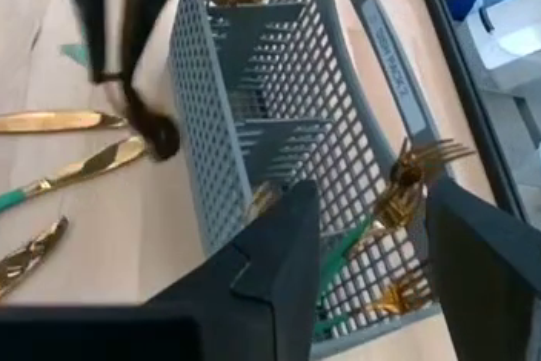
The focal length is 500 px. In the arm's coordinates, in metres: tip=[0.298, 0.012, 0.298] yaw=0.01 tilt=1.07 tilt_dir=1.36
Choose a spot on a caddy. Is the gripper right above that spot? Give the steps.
Caddy: pixel (282, 79)
Where the gripper would land: below the image
Gap right in the image ≈ 0.040 m
Gap up in the image ≈ 0.260 m
Image right, in the arm's axes = (cos(yaw), sin(yaw)) = (cos(0.01), sin(0.01)) = (1.000, 0.010)
Image up, in the arm's axes = (-sin(yaw), cos(yaw)) = (-0.010, 1.000)
Move = gap right × image right + gap up × image up = 0.040 × (1.000, 0.010) + 0.260 × (-0.010, 1.000) = (0.037, 0.260) m
New position = tip + move = (0.298, 0.012) + (0.037, 0.260) = (0.335, 0.272) m
Distance to move = √(0.037² + 0.260²) = 0.263 m
Lined up (within 0.02 m)? 0.263 ≥ 0.02, so no
